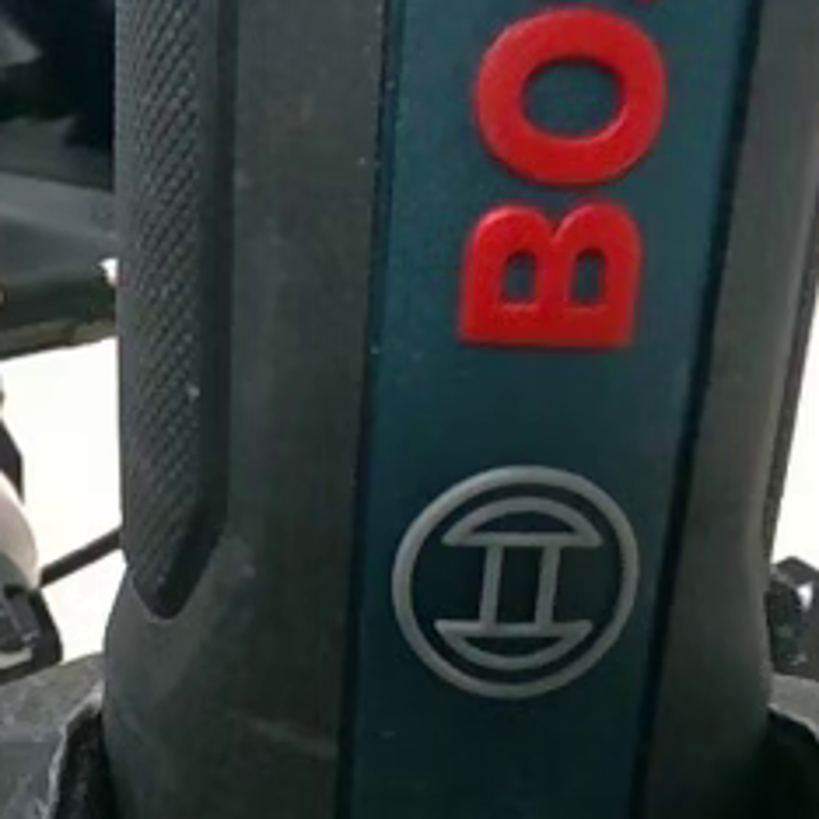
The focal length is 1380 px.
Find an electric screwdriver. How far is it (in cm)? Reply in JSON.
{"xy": [488, 26], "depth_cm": 5.8}
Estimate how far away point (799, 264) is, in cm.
6.5
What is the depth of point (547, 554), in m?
0.063
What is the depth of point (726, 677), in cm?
7.0
